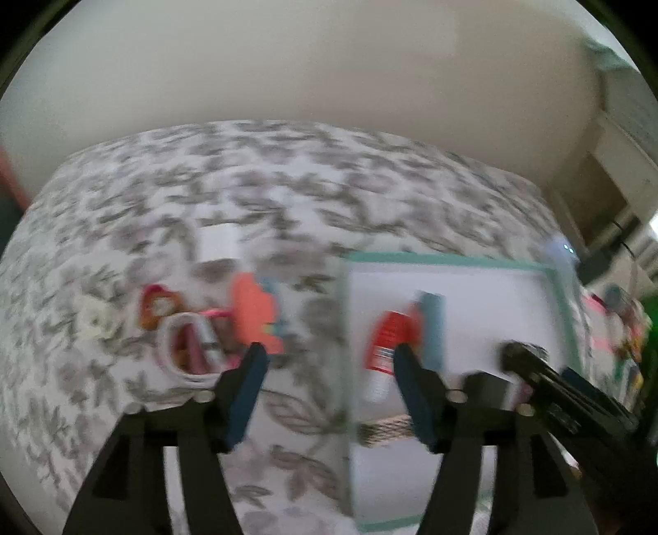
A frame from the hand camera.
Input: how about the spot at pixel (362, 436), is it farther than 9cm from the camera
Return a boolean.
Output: true
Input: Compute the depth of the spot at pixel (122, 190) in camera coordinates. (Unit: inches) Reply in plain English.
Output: The range from the camera to the spot at pixel (122, 190) is 11.2in.
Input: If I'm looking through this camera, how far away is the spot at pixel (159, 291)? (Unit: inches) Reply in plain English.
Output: The camera sees the spot at pixel (159, 291) at a depth of 7.3in.
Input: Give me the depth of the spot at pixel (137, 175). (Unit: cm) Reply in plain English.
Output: The distance from the camera to the spot at pixel (137, 175) is 30.2cm.
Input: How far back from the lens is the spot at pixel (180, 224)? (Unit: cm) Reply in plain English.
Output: The distance between the lens and the spot at pixel (180, 224) is 25.6cm.
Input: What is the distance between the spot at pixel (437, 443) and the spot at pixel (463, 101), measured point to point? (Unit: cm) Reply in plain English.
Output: The direct distance between the spot at pixel (437, 443) and the spot at pixel (463, 101) works out to 51.9cm.
